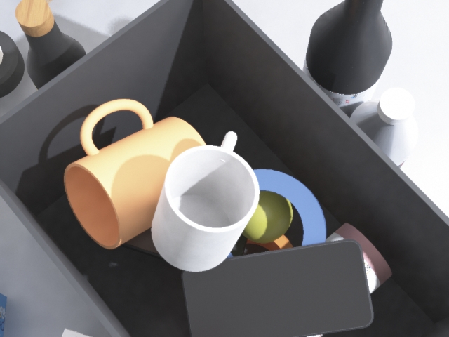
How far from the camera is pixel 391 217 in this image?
0.66 m

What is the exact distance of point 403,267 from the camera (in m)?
0.72

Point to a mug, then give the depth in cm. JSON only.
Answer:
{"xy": [207, 202], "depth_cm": 64.2}

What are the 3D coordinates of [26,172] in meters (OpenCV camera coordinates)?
(-0.193, 0.004, 0.702)

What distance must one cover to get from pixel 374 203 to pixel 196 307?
190 millimetres

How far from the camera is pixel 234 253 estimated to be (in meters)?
0.72

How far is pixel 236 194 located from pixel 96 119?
0.14 meters

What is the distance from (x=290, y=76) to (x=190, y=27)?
0.13 meters

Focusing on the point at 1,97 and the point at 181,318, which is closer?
the point at 181,318

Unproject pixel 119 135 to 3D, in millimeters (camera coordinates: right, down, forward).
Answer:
(-115, -37, 790)

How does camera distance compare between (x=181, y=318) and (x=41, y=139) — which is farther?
(x=181, y=318)

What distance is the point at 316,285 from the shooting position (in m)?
0.63

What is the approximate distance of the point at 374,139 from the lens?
2.157 feet

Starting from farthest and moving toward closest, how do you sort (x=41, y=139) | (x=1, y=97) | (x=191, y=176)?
(x=1, y=97), (x=41, y=139), (x=191, y=176)

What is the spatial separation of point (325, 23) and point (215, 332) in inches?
11.41

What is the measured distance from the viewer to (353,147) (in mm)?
622

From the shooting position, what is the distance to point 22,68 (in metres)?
0.85

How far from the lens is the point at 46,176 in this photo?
74.1cm
